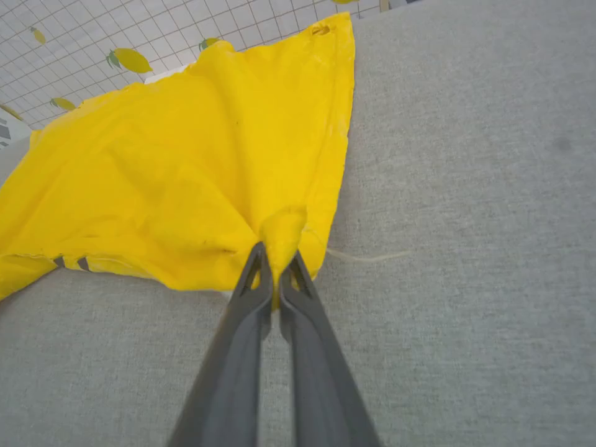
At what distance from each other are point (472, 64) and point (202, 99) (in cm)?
20.5

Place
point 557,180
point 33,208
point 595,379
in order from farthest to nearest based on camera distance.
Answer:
point 33,208, point 557,180, point 595,379

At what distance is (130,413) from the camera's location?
178 mm

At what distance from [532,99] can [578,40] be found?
7.1 centimetres

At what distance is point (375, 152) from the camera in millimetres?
217

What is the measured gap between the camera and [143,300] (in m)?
0.209

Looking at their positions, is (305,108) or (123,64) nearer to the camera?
(305,108)

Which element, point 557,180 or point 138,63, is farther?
point 138,63

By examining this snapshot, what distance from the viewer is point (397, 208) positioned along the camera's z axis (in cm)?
19.2

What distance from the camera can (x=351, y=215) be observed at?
19.7cm

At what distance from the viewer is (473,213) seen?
18.0 cm

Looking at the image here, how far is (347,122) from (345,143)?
25mm

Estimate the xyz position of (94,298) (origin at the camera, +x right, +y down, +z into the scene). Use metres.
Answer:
(-0.156, 0.059, 0.222)

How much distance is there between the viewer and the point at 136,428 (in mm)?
173

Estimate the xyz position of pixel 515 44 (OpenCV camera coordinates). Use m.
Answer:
(0.160, -0.132, 0.239)

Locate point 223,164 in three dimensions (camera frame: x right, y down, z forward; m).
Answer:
(-0.050, -0.040, 0.203)

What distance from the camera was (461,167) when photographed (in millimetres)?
195

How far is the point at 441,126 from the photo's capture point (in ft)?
0.705

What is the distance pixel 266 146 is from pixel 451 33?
0.197 m

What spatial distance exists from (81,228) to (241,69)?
17.7 cm

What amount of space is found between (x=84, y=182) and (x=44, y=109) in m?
1.078

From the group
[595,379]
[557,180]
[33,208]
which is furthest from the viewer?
[33,208]

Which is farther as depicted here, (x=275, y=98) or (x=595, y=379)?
(x=275, y=98)
